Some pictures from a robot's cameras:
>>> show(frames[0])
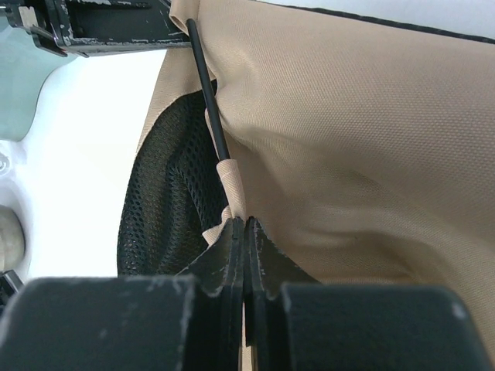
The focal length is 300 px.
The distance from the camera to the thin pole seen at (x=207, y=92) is 6.8 in.
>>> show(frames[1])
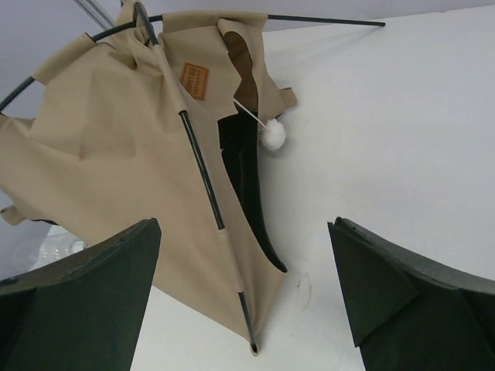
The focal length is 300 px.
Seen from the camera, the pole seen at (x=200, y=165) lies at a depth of 10.2 in.
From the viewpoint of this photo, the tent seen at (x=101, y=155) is 13.2 in away.
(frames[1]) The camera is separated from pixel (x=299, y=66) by 21.7 in.
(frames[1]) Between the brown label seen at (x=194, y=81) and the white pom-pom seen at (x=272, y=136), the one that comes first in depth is the brown label.
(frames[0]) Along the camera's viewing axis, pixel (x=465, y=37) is 5.6 in out.
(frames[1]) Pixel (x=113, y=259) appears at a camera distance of 3.8 in.
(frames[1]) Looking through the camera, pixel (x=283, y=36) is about 23.7 in away.
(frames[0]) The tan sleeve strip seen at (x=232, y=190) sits 5.8 in from the camera.
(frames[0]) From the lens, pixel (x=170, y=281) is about 1.4 in away.
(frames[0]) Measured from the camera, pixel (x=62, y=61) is 12.0 in away.
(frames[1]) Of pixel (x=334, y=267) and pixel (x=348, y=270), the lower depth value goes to pixel (x=348, y=270).
